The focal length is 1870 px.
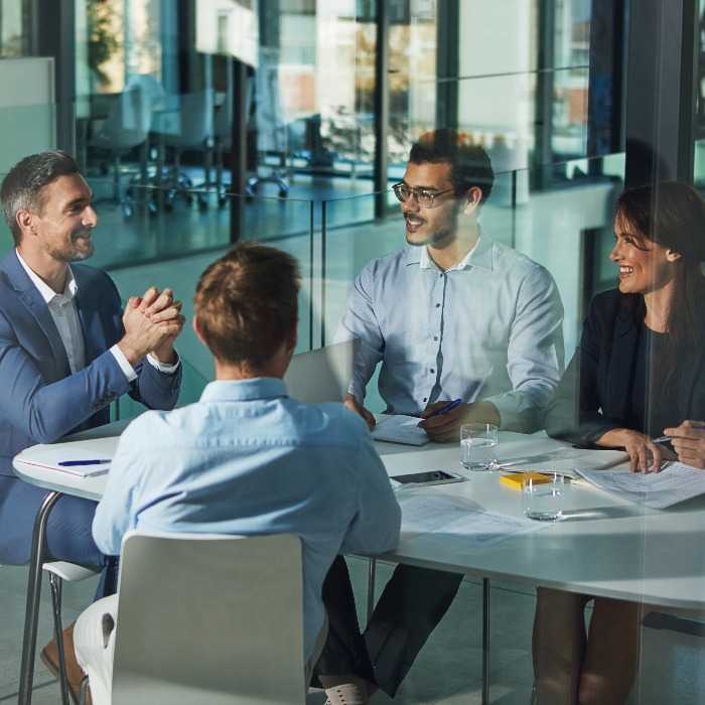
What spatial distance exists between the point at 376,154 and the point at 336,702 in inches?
388

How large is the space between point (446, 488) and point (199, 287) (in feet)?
2.99

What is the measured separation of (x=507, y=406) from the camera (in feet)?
15.8

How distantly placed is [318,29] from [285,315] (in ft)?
35.0

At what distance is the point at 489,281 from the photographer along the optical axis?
5582mm

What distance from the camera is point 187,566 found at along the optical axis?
8.64 ft

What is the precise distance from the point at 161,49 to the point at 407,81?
1760mm

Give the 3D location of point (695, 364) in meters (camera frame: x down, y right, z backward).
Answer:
(0.02, 0.57, -3.12)

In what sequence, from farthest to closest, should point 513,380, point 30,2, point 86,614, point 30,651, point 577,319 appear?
point 30,2
point 577,319
point 513,380
point 30,651
point 86,614

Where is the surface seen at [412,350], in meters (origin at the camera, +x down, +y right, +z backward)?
(0.00, 0.18, -5.53)

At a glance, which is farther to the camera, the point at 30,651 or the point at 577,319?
the point at 577,319

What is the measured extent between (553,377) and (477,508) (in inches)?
71.4

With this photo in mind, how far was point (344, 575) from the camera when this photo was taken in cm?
392

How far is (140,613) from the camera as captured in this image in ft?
8.94

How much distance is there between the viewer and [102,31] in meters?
12.3

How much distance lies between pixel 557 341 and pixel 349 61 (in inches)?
326

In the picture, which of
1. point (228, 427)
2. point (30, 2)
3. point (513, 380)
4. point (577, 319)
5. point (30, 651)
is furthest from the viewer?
point (30, 2)

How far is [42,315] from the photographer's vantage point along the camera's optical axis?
14.9 feet

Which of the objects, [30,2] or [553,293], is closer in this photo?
[553,293]

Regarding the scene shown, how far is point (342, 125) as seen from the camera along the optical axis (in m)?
13.3

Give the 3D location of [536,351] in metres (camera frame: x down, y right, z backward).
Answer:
(0.00, 0.52, -5.31)

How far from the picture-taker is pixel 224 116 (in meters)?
13.1

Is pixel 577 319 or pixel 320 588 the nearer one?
pixel 320 588
